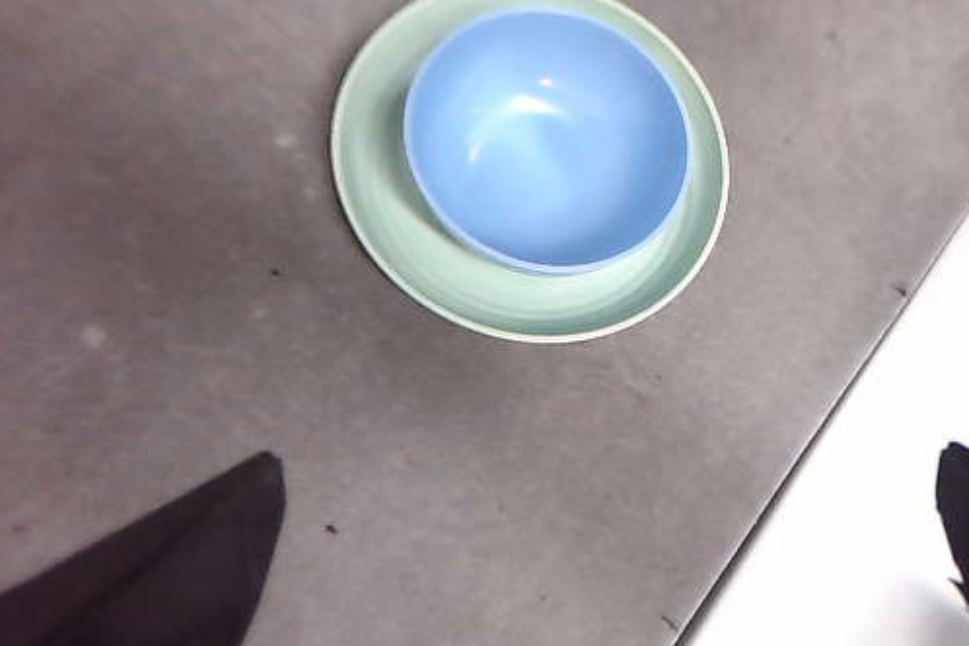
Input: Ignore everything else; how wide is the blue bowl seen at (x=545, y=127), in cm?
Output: 13.7 centimetres
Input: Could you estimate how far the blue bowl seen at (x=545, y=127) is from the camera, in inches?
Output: 18.4 inches
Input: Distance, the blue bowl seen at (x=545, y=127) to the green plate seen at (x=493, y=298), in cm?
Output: 9.8 centimetres
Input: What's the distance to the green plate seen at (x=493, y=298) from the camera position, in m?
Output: 0.432 metres
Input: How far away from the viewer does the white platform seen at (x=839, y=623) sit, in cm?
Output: 42.6 centimetres
